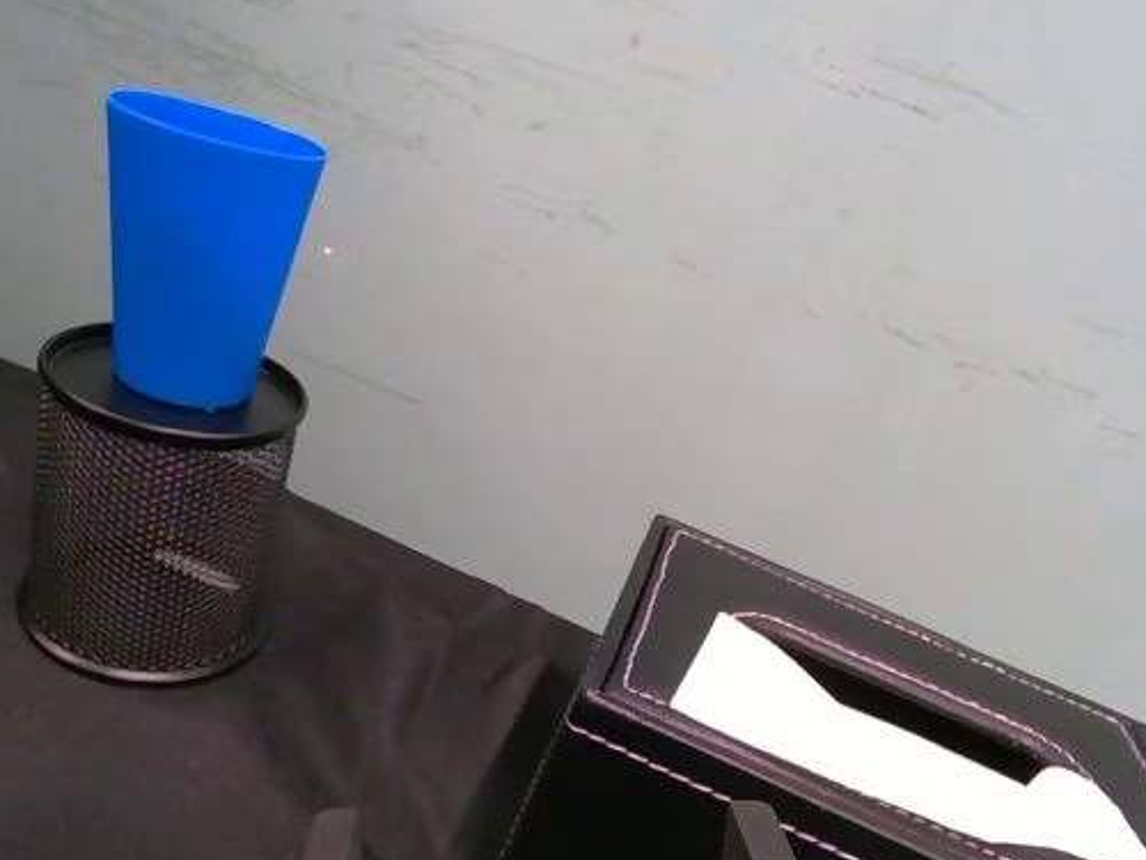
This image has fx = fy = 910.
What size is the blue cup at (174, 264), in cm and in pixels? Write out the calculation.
Physical size ≈ 9.4 cm
Edge pixels: (136, 390), (223, 108)
Size in pixels = √((223 - 136)² + (390 - 108)²) = 295 px
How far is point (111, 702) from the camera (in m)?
0.293
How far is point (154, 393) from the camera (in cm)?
27.7
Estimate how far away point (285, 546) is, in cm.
39.9
